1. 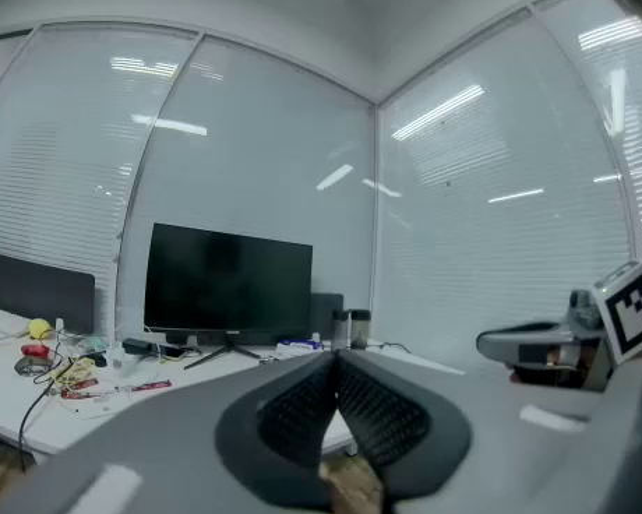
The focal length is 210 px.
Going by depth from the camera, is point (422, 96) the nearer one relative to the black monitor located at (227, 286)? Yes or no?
No.
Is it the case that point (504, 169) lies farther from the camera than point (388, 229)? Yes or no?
No.
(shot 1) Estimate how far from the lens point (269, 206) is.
957 mm.
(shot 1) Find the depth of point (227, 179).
868 mm.
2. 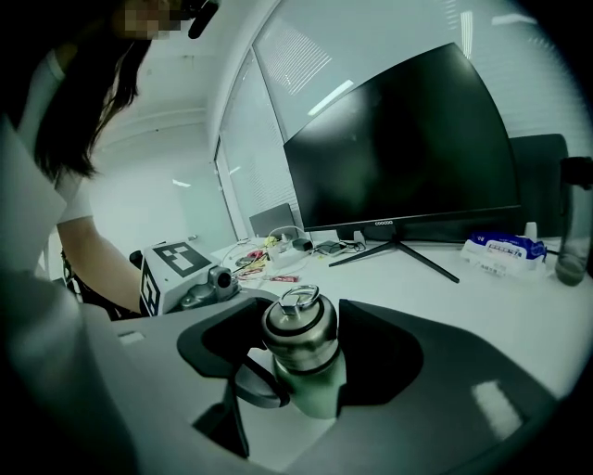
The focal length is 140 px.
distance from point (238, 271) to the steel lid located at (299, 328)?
581 mm.
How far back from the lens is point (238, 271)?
576 mm.
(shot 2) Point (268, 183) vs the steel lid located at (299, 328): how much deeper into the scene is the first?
920 mm.
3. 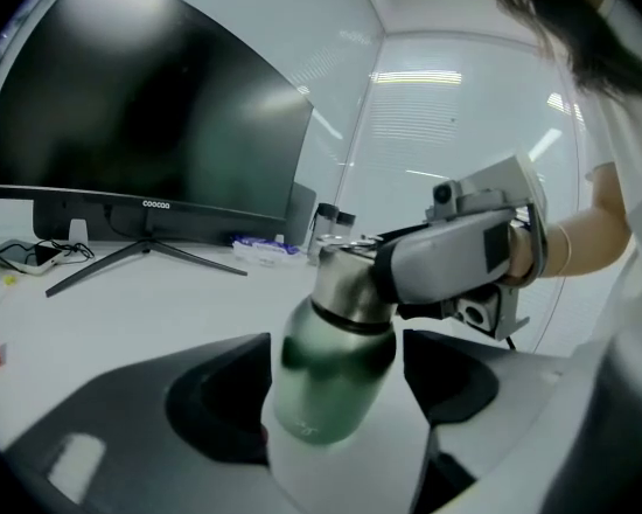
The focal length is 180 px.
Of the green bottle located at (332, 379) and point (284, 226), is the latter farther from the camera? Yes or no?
Yes.
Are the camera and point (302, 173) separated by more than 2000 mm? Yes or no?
No.
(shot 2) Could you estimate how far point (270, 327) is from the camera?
76 mm.
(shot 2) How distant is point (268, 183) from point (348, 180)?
759 mm.
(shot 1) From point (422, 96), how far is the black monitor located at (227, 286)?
1436 mm.
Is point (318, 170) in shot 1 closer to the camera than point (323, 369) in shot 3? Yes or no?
No.
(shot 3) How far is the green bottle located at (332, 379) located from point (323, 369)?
6 mm.
